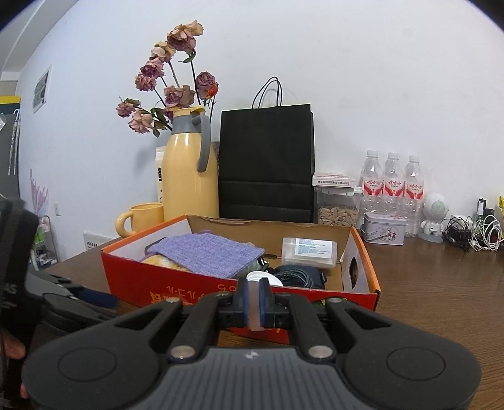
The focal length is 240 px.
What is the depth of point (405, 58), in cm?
45.2
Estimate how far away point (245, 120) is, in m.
0.581
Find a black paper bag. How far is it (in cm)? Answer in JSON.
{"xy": [266, 155], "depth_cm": 57.9}
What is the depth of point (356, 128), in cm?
57.8
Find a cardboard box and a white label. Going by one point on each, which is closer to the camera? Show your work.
Cardboard box: pixel (140, 284), depth ≈ 25.0 cm
White label: pixel (312, 248), depth ≈ 33.9 cm
Comparison: 25.0 < 33.9
Closer: cardboard box
